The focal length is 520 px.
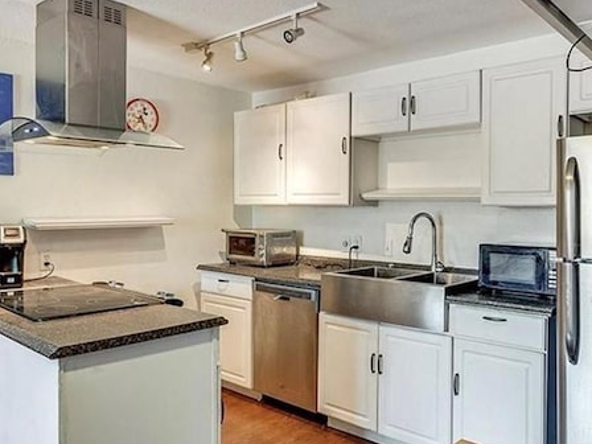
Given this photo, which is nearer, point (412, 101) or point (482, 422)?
point (482, 422)

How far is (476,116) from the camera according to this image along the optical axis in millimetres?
2860

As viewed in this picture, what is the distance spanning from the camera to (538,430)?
2.35m

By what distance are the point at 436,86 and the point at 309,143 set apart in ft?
3.22

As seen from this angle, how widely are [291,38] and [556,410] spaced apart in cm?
211

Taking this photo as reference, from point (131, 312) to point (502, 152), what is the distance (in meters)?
2.01

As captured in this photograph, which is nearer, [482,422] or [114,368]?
[114,368]

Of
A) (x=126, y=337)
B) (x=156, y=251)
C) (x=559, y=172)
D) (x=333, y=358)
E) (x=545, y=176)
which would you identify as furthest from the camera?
(x=156, y=251)

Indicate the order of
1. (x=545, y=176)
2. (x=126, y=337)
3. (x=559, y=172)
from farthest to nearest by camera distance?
(x=545, y=176)
(x=559, y=172)
(x=126, y=337)

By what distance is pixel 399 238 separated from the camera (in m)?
3.54

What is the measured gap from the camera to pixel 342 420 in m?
3.09

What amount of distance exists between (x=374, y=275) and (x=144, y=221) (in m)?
1.59

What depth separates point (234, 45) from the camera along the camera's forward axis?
3.10 meters

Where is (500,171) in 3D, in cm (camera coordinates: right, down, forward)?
(109, -27, 276)

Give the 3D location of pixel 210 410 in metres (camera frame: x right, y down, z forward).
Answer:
(-0.33, 0.73, 2.03)

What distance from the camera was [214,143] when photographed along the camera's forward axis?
4.18 metres

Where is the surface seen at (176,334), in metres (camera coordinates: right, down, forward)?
(-0.43, 0.41, 1.90)

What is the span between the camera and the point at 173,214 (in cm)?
392

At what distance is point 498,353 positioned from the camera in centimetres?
247

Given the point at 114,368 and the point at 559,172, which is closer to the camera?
the point at 114,368

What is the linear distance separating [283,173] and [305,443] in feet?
5.99

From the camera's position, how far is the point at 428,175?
3.40 m

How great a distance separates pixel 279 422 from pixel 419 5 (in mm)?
2535
